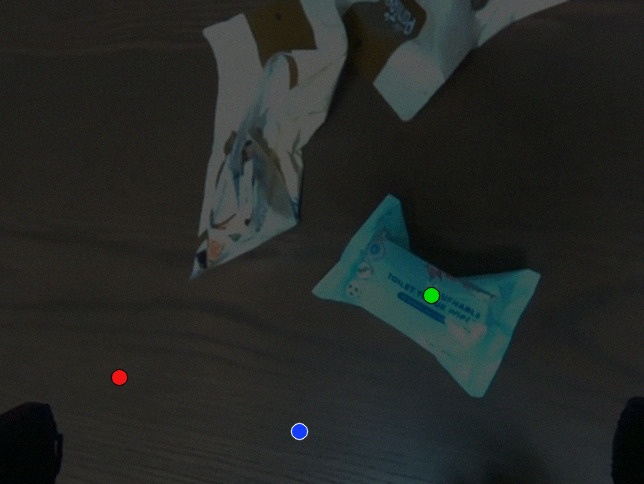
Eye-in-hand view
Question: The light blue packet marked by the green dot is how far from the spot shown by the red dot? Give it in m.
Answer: Approx. 0.261 m.

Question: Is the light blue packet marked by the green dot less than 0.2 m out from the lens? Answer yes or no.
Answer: No.

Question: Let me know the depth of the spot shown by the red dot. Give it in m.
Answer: Approx. 0.415 m.

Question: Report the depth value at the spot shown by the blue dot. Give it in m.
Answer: Approx. 0.367 m.

